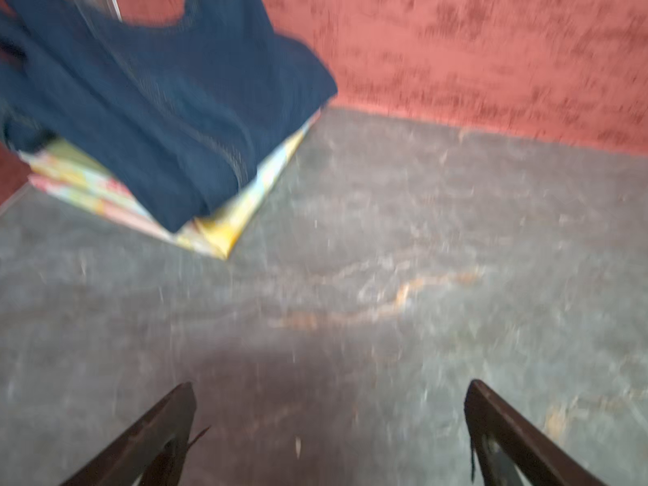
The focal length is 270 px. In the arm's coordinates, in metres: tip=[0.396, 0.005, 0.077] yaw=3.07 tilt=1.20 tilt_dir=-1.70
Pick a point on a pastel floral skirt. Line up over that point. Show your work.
Pastel floral skirt: at (221, 229)
Going straight down, the gripper lands at: (311, 433)
Offset right in the picture ≈ -0.072 m
Offset up in the picture ≈ 0.114 m
Picture right, in the arm's axes = (cos(yaw), sin(yaw)) = (cos(3.07), sin(3.07)) = (-0.997, 0.072)
Picture up, in the arm's axes = (-sin(yaw), cos(yaw)) = (-0.072, -0.997)
Move = offset right × picture right + offset up × picture up = -0.072 × (-0.997, 0.072) + 0.114 × (-0.072, -0.997) = (0.064, -0.119) m
New position = tip + move = (0.396, 0.005) + (0.064, -0.119) = (0.460, -0.114) m
Distance to move = √(0.064² + (-0.119)²) = 0.135 m
Already lined up (within 0.02 m)? 0.135 ≥ 0.02, so no
